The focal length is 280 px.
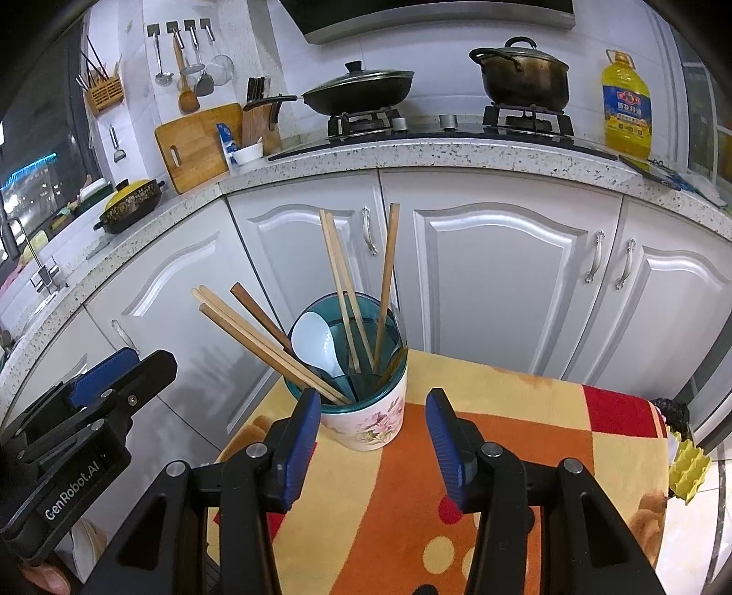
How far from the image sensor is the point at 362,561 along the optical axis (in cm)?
20.8

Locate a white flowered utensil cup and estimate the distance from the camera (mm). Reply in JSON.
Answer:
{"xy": [371, 421], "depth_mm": 243}

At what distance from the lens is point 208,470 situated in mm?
73

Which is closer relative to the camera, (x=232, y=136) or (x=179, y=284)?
(x=179, y=284)

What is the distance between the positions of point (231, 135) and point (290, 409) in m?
1.030

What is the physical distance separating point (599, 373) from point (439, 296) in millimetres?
470

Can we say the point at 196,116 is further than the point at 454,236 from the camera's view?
Yes

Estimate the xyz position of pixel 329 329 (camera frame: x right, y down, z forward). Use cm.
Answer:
(-4.3, 0.5, 30.2)

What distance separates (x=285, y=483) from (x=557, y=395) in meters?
0.356

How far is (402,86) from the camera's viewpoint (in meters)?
0.540

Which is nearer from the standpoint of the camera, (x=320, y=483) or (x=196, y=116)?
(x=320, y=483)

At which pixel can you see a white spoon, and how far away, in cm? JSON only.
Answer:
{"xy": [314, 341], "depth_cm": 28.3}

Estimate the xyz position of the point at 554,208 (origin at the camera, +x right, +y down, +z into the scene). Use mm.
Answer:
(306, -192, 364)

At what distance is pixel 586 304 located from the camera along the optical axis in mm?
444

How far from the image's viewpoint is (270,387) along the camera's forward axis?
0.951m

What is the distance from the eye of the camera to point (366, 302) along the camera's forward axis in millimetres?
288

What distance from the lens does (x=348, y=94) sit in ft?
1.724

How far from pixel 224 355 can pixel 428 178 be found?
0.703 meters

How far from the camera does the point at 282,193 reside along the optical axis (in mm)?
569
